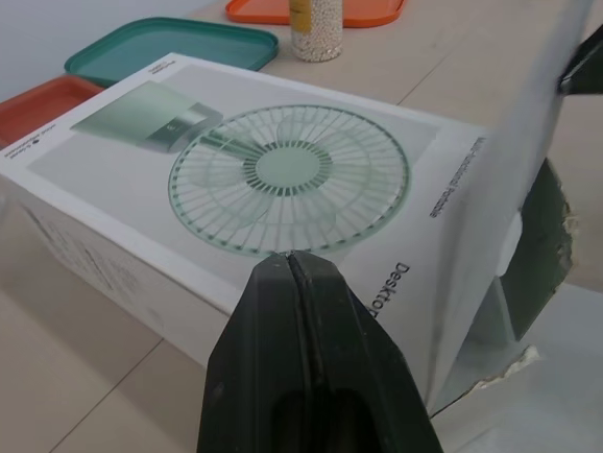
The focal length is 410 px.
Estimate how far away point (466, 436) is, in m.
0.18
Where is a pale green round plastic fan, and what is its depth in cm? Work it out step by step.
Location: (282, 177)
Edge pixels: (170, 186), (408, 173)
Apparent size = sqrt((408 - 170)^2 + (186 - 173)^2) = 238 px
Physical size ≈ 10.7 cm
Depth = focal length * physical size / apparent size = 410 * 10.7 / 238 = 18.4 cm
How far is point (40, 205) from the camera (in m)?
0.20
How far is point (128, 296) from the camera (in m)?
0.21
